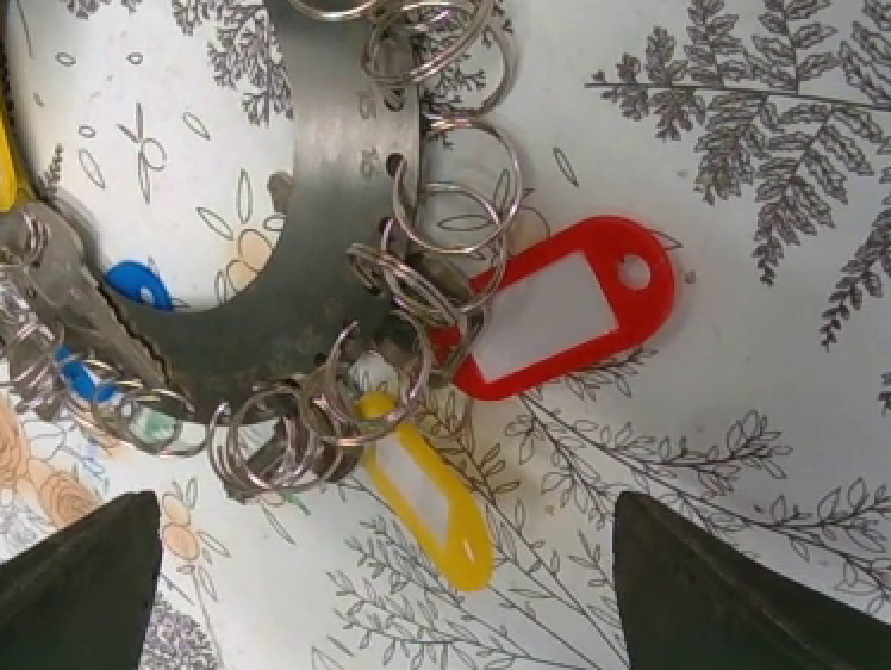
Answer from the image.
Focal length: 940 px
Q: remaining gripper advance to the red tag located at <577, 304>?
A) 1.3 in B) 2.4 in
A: A) 1.3 in
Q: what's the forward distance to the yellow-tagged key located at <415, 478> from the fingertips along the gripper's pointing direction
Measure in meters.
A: 0.023 m
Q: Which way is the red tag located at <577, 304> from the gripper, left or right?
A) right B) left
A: A) right
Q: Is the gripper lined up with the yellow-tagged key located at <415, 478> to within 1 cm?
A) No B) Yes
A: A) No
